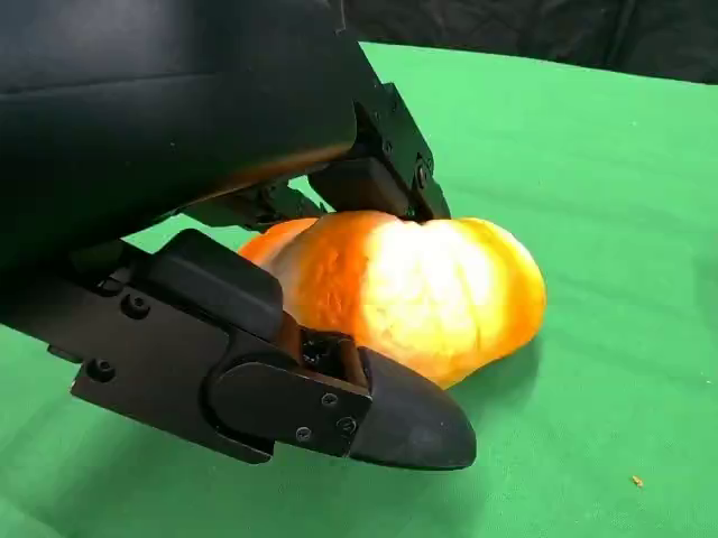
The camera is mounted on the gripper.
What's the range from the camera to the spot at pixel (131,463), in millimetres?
I'd estimate 133 mm.
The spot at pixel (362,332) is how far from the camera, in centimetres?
The depth is 11.4 cm.
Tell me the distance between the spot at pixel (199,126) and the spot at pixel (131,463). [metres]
Straight line: 0.116 m.
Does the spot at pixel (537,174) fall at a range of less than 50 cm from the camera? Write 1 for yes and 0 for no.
1
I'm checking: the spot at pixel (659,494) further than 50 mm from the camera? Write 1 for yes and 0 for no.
1
